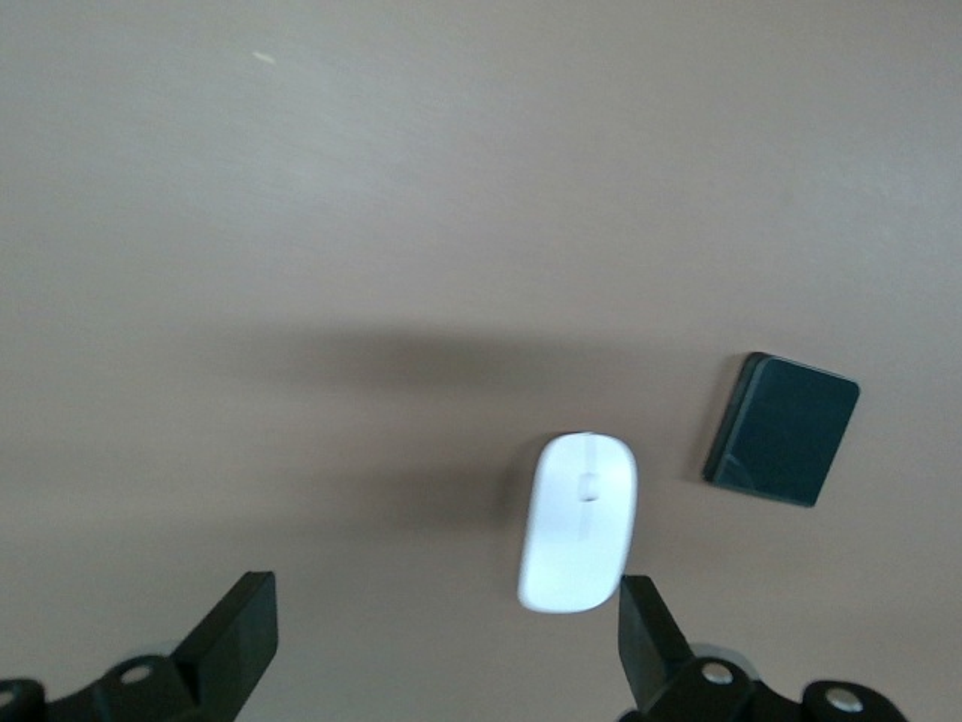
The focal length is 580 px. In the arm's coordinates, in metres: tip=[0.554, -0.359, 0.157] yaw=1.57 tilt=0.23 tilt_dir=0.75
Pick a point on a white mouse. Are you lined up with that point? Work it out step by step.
White mouse: pixel (586, 474)
Spot straight below the gripper: (420, 410)
Error right in the picture: about 0.091 m
Error up in the picture: about -0.041 m
Picture right, in the arm's axes = (cos(yaw), sin(yaw)) = (cos(1.57), sin(1.57)) = (0.001, 1.000)
Picture up, in the arm's axes = (-sin(yaw), cos(yaw)) = (-1.000, 0.001)
Move = error right * picture right + error up * picture up = 0.091 * (0.001, 1.000) + (-0.041) * (-1.000, 0.001) = (0.041, 0.091) m
New position = tip + move = (0.554, -0.359) + (0.041, 0.091) = (0.595, -0.268) m
Length of the move = sqrt(0.041^2 + 0.091^2) = 0.100 m
Lined up (within 0.02 m)? 0.100 >= 0.02, so no
